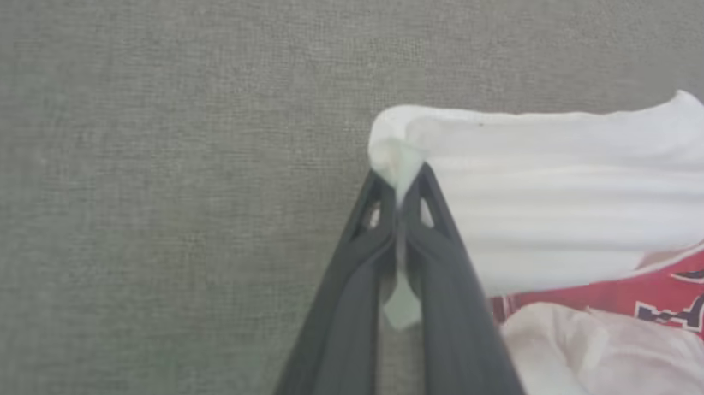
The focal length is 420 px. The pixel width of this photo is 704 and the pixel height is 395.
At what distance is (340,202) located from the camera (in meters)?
0.20

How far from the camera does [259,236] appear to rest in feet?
0.63

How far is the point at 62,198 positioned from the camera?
0.611 ft

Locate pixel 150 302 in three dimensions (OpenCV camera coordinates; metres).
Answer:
(-0.076, 0.039, 0.182)

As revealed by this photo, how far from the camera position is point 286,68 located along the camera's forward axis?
0.21 metres

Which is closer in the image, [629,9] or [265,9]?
[265,9]

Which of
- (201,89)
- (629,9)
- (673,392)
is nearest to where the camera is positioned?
(673,392)

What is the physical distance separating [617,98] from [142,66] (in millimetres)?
265

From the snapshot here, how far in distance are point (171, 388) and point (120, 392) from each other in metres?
0.02

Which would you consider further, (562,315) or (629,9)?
(629,9)

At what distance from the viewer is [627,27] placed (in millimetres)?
258

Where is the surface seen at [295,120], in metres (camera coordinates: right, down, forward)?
(-0.027, -0.037, 0.206)

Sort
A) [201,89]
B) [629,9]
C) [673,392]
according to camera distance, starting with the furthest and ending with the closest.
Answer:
[629,9]
[201,89]
[673,392]

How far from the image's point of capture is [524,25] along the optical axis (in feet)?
0.80

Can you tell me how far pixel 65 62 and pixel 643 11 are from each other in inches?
13.98

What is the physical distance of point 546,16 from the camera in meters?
0.25

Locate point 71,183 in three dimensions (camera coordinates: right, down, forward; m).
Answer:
(-0.112, -0.007, 0.188)

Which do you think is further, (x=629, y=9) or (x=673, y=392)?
(x=629, y=9)

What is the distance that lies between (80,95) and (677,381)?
0.28m

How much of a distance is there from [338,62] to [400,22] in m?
0.05

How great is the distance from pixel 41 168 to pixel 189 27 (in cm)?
8.7

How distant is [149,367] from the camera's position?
6.97 inches

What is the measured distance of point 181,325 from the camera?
181 millimetres
